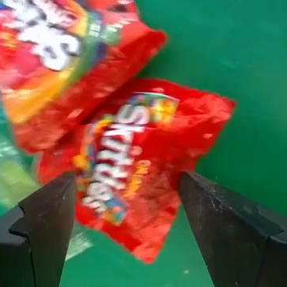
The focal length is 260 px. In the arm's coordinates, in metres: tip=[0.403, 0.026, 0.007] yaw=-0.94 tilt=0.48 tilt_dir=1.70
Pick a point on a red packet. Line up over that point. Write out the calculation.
Red packet: pixel (132, 162)
Going straight down, the gripper lands at: (136, 185)
Gap right in the picture ≈ 0.001 m
Gap up in the picture ≈ 0.012 m
Picture right, in the arm's axes = (cos(yaw), sin(yaw)) = (cos(-0.94), sin(-0.94)) = (0.590, -0.808)
Picture up, in the arm's axes = (-sin(yaw), cos(yaw)) = (0.808, 0.590)
Move = gap right · picture right + gap up · picture up = 0.001 · (0.590, -0.808) + 0.012 · (0.808, 0.590) = (0.010, 0.006) m
New position = tip + move = (0.403, 0.026) + (0.010, 0.006) = (0.413, 0.032) m
Distance to move = √(0.010² + 0.006²) = 0.012 m
Lined up before moving (within 0.02 m)? 0.012 < 0.02, so yes
